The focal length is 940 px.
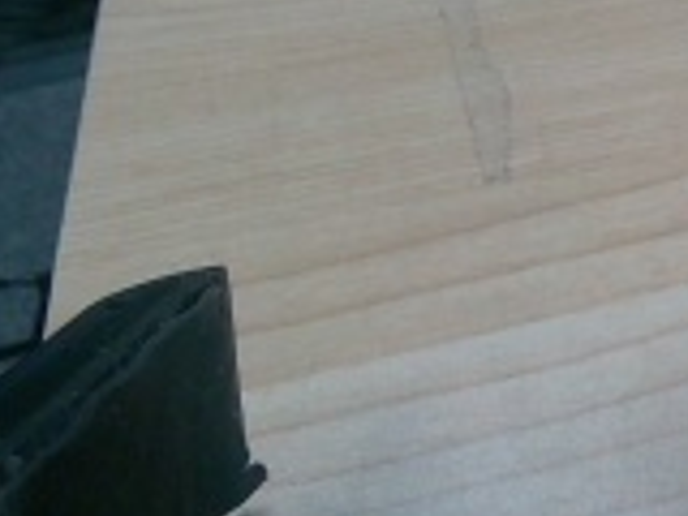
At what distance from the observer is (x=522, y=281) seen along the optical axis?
0.148 m

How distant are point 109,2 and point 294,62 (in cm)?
5.8

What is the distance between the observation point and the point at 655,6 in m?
0.182

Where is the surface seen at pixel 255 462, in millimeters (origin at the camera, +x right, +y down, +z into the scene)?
(-12, 29, 137)

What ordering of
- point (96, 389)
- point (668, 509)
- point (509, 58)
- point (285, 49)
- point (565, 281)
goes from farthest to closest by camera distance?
point (285, 49), point (509, 58), point (565, 281), point (668, 509), point (96, 389)

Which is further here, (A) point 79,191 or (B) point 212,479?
(A) point 79,191

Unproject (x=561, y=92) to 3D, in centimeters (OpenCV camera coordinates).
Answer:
(4.1, -3.1, 17.3)

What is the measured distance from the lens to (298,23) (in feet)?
0.692

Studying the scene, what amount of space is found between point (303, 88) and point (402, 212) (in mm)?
44

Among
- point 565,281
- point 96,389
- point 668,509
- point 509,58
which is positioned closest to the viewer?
point 96,389

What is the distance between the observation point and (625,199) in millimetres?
152

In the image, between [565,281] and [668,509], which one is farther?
[565,281]

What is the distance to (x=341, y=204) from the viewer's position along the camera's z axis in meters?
0.170

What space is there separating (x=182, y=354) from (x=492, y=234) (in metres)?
0.079

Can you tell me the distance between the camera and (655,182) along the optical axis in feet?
0.500

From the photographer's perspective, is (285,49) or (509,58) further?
(285,49)

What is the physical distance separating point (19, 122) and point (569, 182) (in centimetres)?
131.2

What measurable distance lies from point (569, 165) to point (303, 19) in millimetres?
78

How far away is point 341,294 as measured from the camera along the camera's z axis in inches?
6.18

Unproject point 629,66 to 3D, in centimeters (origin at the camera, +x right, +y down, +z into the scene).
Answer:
(5.4, -3.7, 17.3)

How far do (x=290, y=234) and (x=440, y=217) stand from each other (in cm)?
2.7

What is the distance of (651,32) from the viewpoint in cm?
17.8

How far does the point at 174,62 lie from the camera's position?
0.214 m
